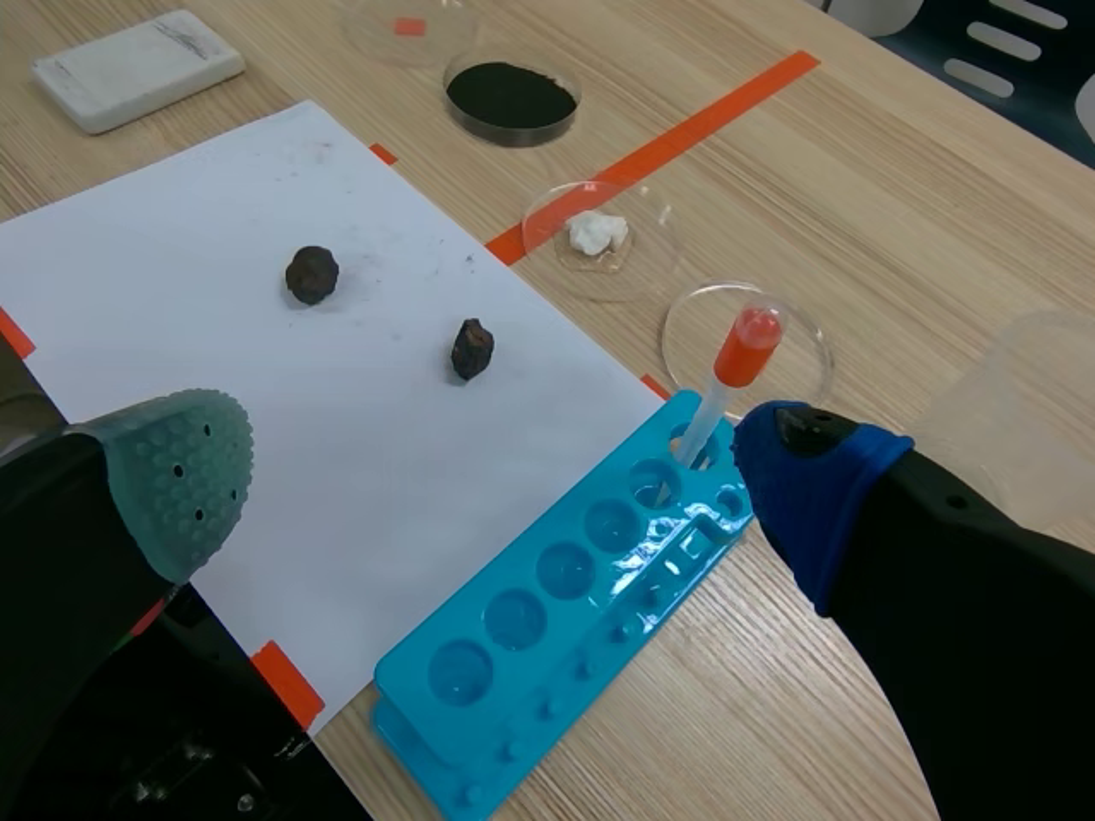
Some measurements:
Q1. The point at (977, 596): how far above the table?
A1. 8.3 inches.

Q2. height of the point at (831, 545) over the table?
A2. 7.4 inches.

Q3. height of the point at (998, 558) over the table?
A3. 8.5 inches.

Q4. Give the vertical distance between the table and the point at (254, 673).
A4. 0.0 inches.

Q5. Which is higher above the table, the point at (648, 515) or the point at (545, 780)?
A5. The point at (648, 515).

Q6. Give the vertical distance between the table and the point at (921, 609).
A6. 7.9 inches.

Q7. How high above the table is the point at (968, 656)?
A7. 8.1 inches.

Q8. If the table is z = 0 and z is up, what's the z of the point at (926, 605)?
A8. 7.9 inches.

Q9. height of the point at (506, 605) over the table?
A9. 2.7 inches.

